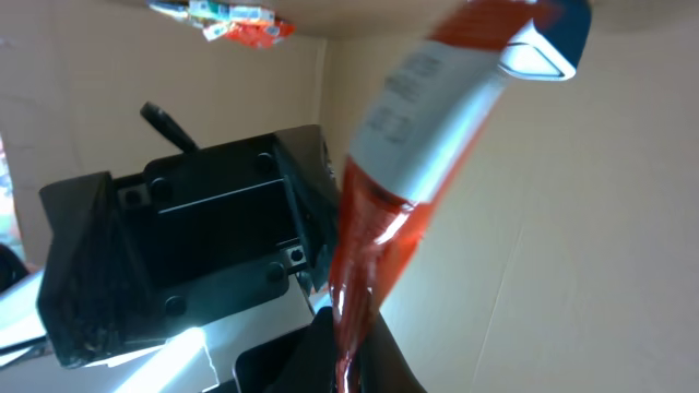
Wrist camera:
Guess how far the surface at column 125, row 203 is from the lens.
Close to 13.3 centimeters.
Give me the depth of the surface at column 300, row 120.
The surface at column 300, row 120 sits about 109.7 centimeters away.
Range to the surface at column 547, row 293?
The depth is 48.5 centimeters.
At what distance from the camera does the surface at column 190, row 214 appear?
Depth: 14.0 centimeters.
If you measured from the camera, would the surface at column 135, row 311 or the surface at column 475, row 224 be closer?
The surface at column 135, row 311, I think.
